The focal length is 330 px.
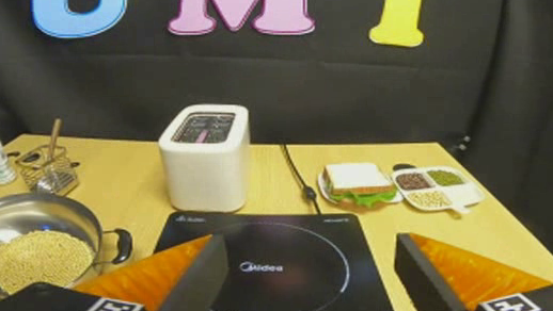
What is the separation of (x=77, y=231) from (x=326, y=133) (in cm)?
66.8

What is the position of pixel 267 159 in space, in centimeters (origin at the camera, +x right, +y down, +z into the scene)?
(-1.9, 0.9, 69.0)

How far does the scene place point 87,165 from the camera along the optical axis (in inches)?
25.51

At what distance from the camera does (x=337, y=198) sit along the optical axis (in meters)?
0.52

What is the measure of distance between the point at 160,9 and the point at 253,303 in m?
0.71

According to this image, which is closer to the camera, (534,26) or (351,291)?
(351,291)

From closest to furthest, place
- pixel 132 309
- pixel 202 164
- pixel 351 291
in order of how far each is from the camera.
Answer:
1. pixel 132 309
2. pixel 351 291
3. pixel 202 164

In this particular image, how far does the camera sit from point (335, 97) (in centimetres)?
80.5

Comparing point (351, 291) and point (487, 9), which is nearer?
point (351, 291)

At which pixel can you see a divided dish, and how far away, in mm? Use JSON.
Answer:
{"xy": [436, 187], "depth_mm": 546}

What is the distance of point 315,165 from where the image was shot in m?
0.67

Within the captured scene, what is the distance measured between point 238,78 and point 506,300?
762mm

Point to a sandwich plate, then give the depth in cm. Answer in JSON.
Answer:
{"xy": [357, 181], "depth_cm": 51.9}

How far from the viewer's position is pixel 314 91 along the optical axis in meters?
0.79

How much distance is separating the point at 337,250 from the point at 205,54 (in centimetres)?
58.7

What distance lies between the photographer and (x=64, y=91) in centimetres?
74.1

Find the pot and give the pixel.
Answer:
(26,238)

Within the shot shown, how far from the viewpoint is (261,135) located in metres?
0.85

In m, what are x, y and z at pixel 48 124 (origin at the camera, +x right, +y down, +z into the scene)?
(-0.712, -0.088, 0.791)

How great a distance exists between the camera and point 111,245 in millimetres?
432

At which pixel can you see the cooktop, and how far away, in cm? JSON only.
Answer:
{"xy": [286, 297], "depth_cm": 30.4}
